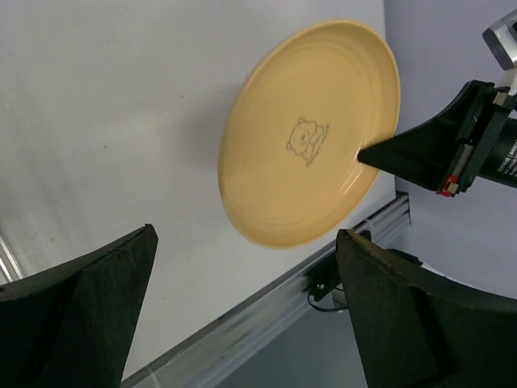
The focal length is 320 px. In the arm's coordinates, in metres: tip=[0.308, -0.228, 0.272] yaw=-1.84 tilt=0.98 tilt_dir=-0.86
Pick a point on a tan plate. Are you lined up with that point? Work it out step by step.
Tan plate: pixel (320, 100)
Spot straight below the gripper: (102, 189)
Error right in the image ≈ 0.136 m
Error up in the image ≈ 0.087 m
Image right, in the arm's axes = (cos(yaw), sin(yaw)) = (cos(-1.84), sin(-1.84)) = (-0.266, -0.964)
Image up, in the arm's axes = (-sin(yaw), cos(yaw)) = (0.964, -0.266)
Move = error right × image right + error up × image up = 0.136 × (-0.266, -0.964) + 0.087 × (0.964, -0.266) = (0.048, -0.154) m
Goal = tip + move = (0.308, -0.228) + (0.048, -0.154) = (0.356, -0.382) m
Length of the move = √(0.048² + (-0.154)²) = 0.161 m
Lined up (within 0.02 m)? 0.161 ≥ 0.02, so no
